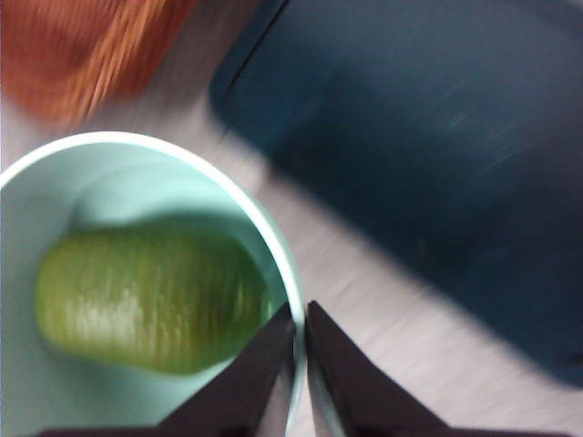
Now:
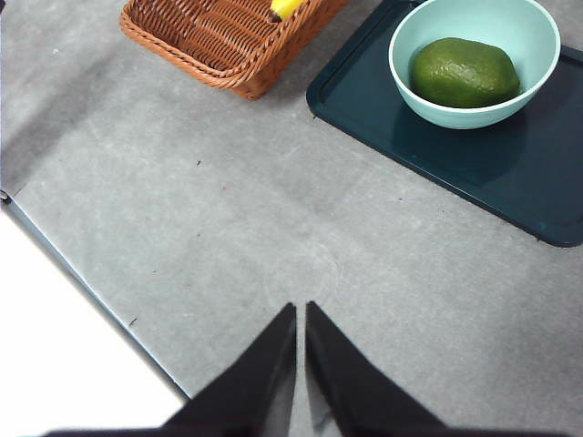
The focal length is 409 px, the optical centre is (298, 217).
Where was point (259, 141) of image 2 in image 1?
hidden
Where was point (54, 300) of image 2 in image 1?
out of view
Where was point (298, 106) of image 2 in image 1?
[198, 112]
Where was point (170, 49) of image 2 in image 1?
out of view
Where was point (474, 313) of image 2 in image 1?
out of view
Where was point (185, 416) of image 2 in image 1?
on the gripper
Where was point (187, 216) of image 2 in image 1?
hidden
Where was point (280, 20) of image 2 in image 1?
out of view
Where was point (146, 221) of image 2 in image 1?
hidden
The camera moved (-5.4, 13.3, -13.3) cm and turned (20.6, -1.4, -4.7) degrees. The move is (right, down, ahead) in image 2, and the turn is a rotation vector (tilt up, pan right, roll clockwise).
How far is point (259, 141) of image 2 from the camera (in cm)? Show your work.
In image 1: hidden, so can't triangulate
Depth ≈ 39.7 cm
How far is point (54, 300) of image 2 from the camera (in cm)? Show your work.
In image 1: out of view, so can't triangulate
Depth ≈ 38.0 cm
